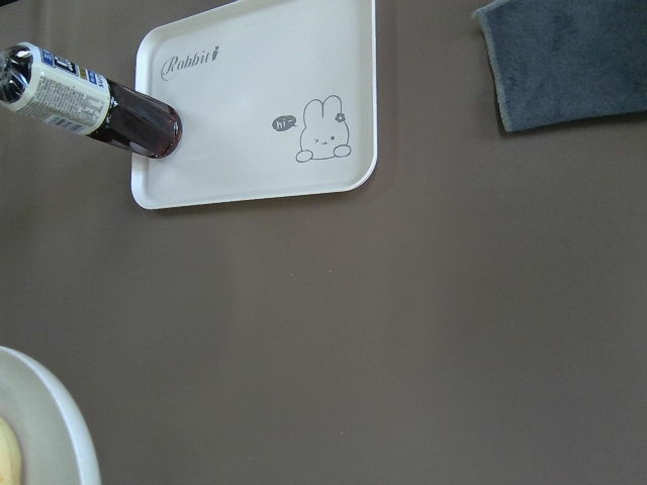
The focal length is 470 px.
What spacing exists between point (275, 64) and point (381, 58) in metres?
0.118

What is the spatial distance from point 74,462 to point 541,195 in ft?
1.171

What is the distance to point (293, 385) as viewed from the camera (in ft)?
1.477

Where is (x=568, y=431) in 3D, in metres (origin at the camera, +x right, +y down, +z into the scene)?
(0.182, 0.142, 0.347)

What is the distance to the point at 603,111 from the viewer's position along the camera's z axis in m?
0.349

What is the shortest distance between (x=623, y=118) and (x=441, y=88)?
143 mm

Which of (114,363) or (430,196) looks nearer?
(430,196)

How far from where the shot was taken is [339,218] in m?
0.445

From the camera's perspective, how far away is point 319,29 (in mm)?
471

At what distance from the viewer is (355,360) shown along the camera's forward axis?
16.74 inches

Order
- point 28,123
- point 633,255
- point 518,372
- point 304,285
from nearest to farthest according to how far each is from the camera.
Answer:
point 633,255
point 518,372
point 304,285
point 28,123

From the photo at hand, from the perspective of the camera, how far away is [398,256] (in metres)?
0.416

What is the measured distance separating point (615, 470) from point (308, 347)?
258 mm

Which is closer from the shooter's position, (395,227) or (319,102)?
(395,227)

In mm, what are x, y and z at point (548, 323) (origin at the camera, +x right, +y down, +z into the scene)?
(172, 64, 359)

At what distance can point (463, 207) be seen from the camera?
395 millimetres

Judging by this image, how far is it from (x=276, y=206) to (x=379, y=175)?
11.3cm

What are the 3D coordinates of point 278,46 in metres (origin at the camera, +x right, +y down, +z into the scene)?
(-0.049, -0.204, 0.492)

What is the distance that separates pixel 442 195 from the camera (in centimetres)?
40.4

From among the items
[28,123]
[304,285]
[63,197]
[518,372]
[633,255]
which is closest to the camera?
[633,255]

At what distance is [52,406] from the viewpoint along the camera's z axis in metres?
0.245

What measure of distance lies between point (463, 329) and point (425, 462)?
11.6cm

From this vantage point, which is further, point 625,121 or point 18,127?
point 18,127
